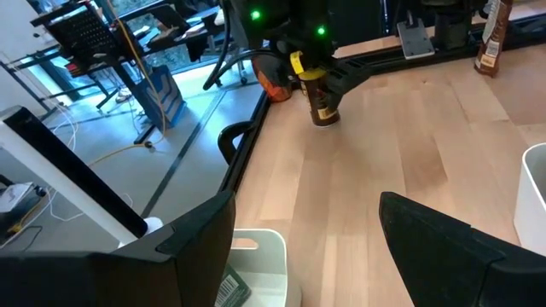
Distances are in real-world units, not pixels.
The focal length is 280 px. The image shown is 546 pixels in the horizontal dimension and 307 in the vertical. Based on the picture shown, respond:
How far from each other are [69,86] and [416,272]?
15.417 feet

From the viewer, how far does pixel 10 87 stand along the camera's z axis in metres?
3.430

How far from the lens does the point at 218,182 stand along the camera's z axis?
188.2 centimetres

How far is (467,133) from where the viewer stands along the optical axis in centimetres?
37.2

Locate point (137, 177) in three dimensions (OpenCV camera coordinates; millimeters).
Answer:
(-1129, 176, 2251)

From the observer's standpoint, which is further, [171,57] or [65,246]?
[171,57]

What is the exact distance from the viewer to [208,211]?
8.4 centimetres

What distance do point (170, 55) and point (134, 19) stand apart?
47.0cm

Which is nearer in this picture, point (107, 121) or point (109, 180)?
point (109, 180)

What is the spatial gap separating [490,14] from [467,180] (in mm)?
282

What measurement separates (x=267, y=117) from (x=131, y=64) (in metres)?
2.383

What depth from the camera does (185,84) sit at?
3305 millimetres

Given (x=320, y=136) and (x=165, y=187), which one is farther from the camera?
(x=165, y=187)

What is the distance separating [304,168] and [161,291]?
0.375 metres

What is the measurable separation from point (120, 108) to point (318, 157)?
12.484ft

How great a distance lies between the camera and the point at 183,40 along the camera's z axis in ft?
6.156

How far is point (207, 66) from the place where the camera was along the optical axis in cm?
326.7

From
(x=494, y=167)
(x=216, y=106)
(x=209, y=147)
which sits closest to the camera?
(x=494, y=167)

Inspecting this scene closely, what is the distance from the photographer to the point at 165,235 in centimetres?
6.8

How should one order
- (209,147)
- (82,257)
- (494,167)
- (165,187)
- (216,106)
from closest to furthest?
(82,257) → (494,167) → (165,187) → (209,147) → (216,106)

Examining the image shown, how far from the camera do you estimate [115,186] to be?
2256mm

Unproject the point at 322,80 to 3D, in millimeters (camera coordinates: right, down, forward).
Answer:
(67, -109, 397)

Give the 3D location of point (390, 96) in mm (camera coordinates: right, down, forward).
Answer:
(203, -106, 487)
